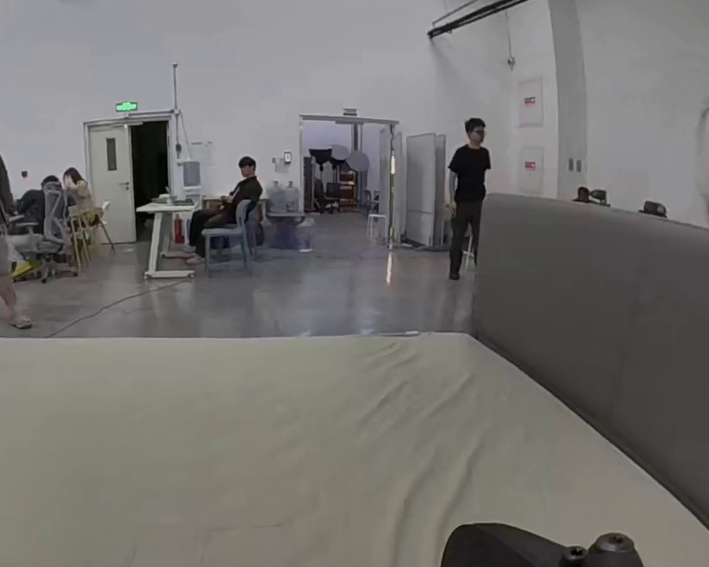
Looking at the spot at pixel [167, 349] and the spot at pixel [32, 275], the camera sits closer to the spot at pixel [167, 349].
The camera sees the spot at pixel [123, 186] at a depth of 6.29 m.
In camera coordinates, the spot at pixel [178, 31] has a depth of 6.01 m.
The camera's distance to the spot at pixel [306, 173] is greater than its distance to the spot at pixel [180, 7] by 2.12 m.
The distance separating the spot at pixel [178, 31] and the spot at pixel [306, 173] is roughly 3.39 m.
